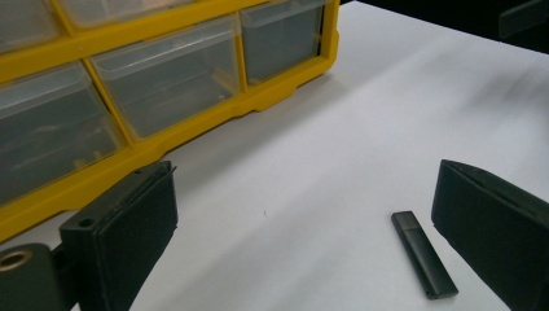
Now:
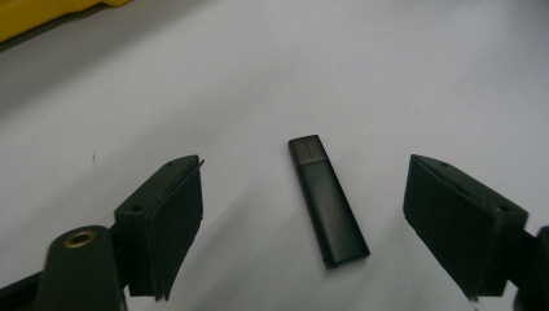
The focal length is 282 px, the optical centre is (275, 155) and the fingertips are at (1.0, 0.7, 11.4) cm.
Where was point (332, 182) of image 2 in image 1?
[426, 243]
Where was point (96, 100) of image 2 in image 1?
[259, 175]
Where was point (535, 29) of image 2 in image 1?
out of view
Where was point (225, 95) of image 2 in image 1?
[343, 178]
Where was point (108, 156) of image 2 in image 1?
[273, 213]
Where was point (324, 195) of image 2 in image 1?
[421, 251]
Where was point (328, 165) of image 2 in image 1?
[422, 232]
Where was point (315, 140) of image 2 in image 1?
[410, 214]
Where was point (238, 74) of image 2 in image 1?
[349, 164]
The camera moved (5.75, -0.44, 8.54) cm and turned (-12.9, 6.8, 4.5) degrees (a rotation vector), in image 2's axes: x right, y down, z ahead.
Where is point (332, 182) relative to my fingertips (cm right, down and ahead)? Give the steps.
In image 1: (426, 243)
Lens distortion: small
Without the rotation = (426, 243) rotated by (12.9, -6.8, -4.5) degrees = (384, 164)
Parallax in x = 384 − 332 = 52 px
Pixels from centre = 384 − 275 = 109 px
Depth = (focal length × move right − pixels from centre × move ahead) ÷ parallax = (282 × 5.75 − 109 × 8.54) ÷ 52 = (1621.5 − 930.86) ÷ 52 = 690.64 ÷ 52 = 13.3 cm
Right of the camera = (x − centre x) × depth ÷ focal length = (332 − 275) × 13.3 ÷ 282 = 2.7 cm
Down from the camera = (y − centre y) × depth ÷ focal length = (182 − 155) × 13.3 ÷ 282 = 1.3 cm
From the fingertips = (right, down, depth) − fingertips = (2.7, 1.3, 13.3) − (1.0, 0.7, 11.4) = (1.7, 0.6, 1.9) cm
Between the fingers? no
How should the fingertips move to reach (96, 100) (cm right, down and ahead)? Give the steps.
In image 1: (259, 175)
Lens distortion: small
Without the rotation = (259, 175) rotated by (12.9, -6.8, -4.5) degrees = (224, 114)
Parallax in x = 224 − 96 = 128 px
Pixels from centre = 224 − 275 = -51 px
Depth = (focal length × move right − pixels from centre × move ahead) ÷ parallax = (282 × 5.75 − (-51) × 8.54) ÷ 128 = (1621.5 − (-435.54)) ÷ 128 = 2057.04 ÷ 128 = 16.1 cm
Right of the camera = (x − centre x) × depth ÷ focal length = (96 − 275) × 16.1 ÷ 282 = -10.2 cm
Down from the camera = (y − centre y) × depth ÷ focal length = (100 − 155) × 16.1 ÷ 282 = -3.1 cm
From the fingertips = (right, down, depth) − fingertips = (-10.2, -3.1, 16.1) − (1.0, 0.7, 11.4) = (-11.2, -3.8, 4.7) cm
Between the fingers? no
